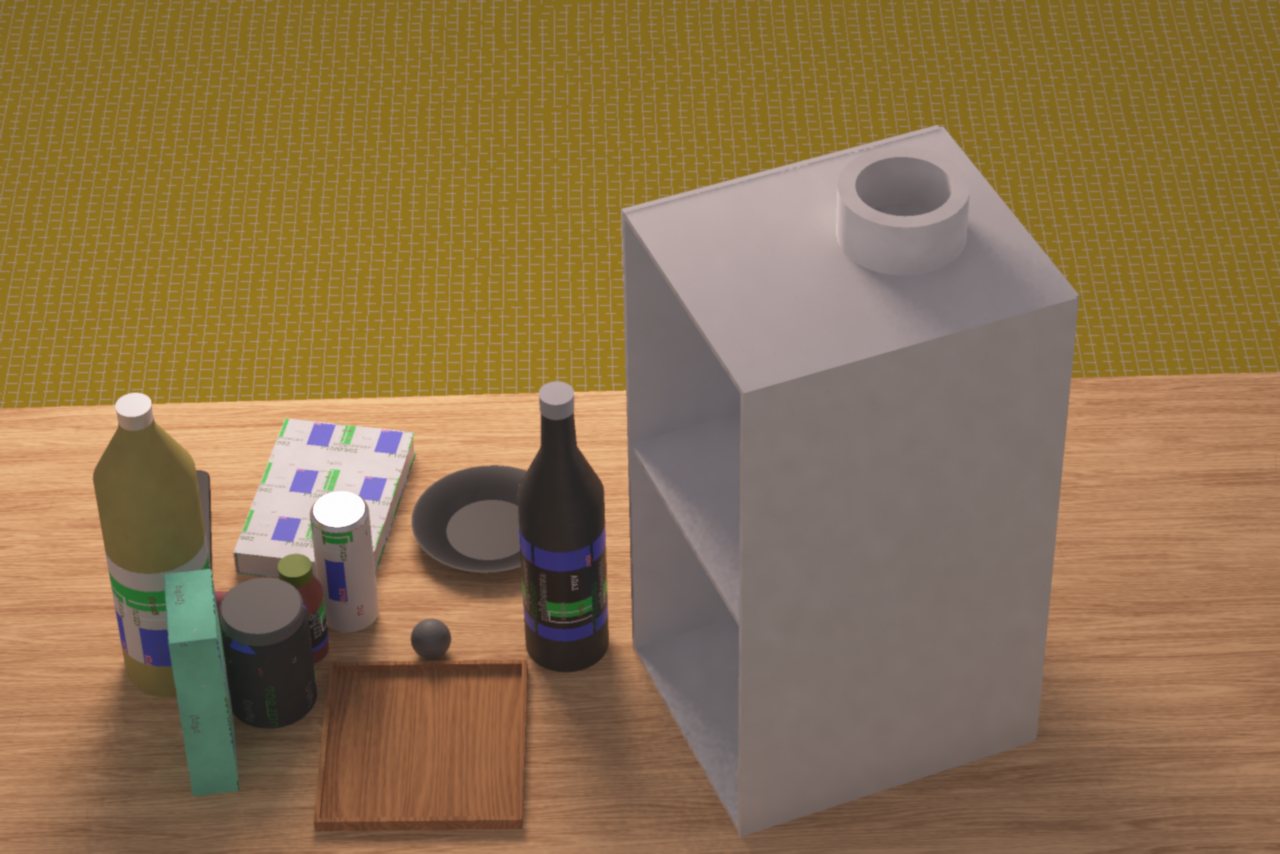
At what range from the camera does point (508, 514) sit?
3096mm

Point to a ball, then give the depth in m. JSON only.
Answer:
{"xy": [430, 638], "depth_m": 2.937}

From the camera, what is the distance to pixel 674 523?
2.88 meters

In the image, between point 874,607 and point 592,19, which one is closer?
point 874,607

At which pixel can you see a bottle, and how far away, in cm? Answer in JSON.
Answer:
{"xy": [147, 535], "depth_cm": 279.7}

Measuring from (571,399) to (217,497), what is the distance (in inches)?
19.88

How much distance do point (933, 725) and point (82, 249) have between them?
2131 mm

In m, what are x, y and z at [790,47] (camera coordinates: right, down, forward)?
(0.227, -0.572, 4.935)

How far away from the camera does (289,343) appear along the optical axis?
14.569 ft

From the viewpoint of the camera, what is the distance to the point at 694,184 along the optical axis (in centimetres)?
468.8

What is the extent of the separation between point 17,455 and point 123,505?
43.2 cm

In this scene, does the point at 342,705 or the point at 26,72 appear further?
the point at 26,72

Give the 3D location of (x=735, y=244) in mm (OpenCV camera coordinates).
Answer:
(76, -145, 2595)

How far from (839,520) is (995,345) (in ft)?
0.62

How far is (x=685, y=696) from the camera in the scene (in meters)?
2.91

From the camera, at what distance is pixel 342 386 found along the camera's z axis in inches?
172.16

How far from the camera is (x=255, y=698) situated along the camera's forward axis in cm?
286.8

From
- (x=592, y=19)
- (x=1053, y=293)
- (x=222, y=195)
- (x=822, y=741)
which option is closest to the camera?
(x=1053, y=293)

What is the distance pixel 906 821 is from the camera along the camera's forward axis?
9.215ft
